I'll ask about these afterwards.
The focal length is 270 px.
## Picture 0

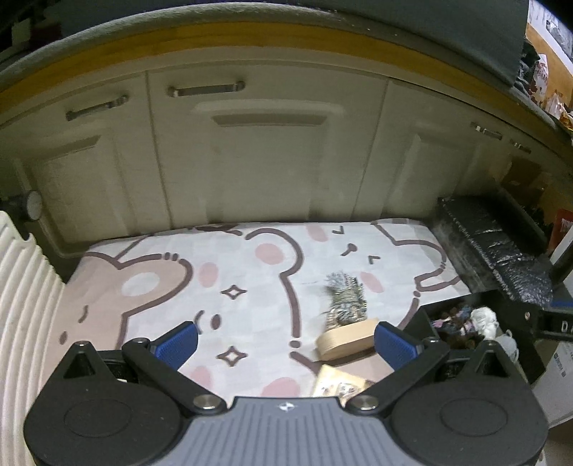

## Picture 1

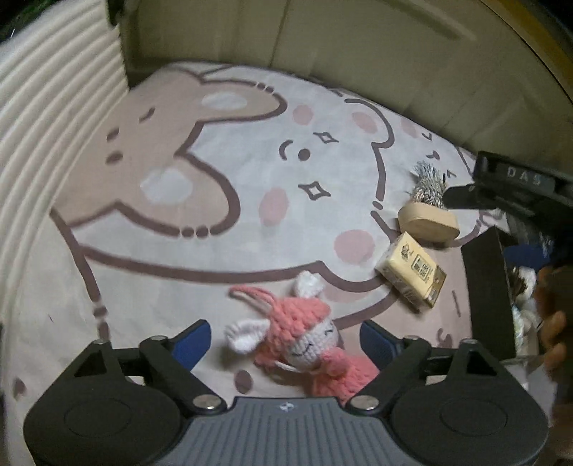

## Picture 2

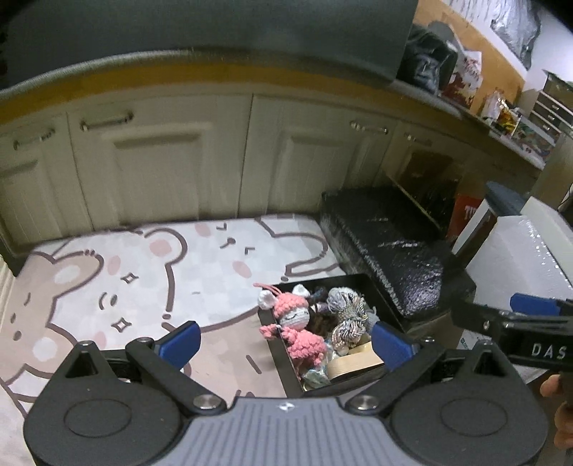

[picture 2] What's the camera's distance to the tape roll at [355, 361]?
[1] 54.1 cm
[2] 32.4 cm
2
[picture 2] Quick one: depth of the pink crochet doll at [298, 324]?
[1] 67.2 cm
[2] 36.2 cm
2
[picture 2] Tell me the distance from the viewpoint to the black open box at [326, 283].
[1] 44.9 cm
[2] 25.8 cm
1
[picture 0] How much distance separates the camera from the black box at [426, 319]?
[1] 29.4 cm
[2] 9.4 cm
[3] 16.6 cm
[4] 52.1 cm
1
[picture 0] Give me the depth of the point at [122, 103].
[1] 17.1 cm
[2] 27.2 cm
2
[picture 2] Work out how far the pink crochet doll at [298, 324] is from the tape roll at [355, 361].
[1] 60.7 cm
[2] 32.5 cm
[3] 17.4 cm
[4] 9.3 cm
4
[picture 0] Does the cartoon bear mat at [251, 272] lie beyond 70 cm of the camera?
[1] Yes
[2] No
2
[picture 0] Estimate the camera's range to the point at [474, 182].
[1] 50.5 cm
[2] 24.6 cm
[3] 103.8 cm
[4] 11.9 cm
1
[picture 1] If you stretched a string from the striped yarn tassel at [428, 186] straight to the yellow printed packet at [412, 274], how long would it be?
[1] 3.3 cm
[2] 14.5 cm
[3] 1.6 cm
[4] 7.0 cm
2
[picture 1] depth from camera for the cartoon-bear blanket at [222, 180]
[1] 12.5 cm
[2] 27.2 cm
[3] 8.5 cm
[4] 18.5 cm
2
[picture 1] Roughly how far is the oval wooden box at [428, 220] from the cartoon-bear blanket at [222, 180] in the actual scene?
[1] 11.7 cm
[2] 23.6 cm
2
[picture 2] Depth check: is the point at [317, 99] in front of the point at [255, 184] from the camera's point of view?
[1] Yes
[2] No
1
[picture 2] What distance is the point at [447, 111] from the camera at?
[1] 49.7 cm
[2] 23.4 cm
1
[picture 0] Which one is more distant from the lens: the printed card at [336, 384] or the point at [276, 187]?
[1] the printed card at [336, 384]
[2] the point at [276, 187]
2
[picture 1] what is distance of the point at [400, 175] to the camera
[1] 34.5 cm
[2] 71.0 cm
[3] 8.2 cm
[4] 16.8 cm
1
